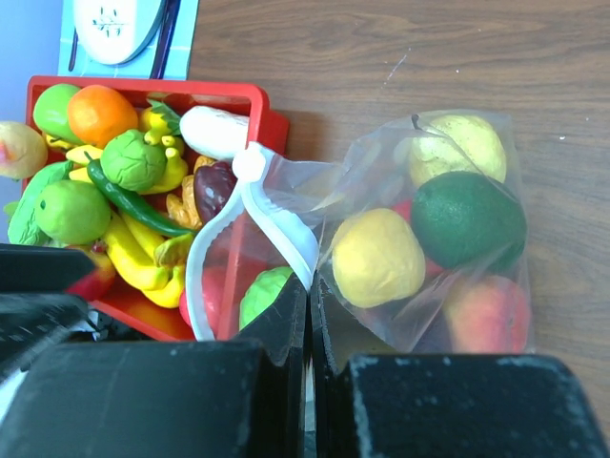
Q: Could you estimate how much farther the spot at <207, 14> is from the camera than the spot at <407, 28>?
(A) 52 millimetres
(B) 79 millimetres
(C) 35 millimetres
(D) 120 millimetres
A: (D)
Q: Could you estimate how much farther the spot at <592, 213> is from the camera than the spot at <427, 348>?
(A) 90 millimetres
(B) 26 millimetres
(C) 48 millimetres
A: (C)
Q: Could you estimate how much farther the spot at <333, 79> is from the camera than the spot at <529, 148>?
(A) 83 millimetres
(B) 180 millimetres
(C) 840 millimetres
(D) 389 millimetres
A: (A)
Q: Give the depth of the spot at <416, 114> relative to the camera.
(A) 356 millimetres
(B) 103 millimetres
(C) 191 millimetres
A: (A)
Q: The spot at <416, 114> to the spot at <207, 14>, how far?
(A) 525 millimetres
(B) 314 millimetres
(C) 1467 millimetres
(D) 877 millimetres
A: (B)
